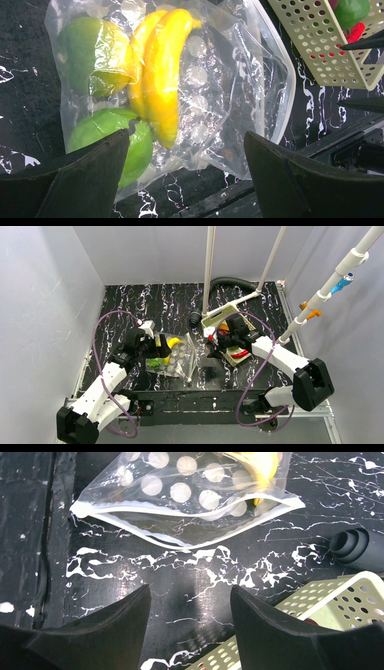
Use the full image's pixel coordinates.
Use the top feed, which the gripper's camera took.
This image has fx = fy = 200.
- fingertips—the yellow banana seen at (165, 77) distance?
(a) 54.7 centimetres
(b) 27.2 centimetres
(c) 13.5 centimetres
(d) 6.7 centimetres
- d
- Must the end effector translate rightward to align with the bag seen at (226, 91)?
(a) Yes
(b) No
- a
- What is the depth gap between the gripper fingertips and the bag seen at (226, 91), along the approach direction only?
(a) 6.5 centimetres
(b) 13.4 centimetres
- b
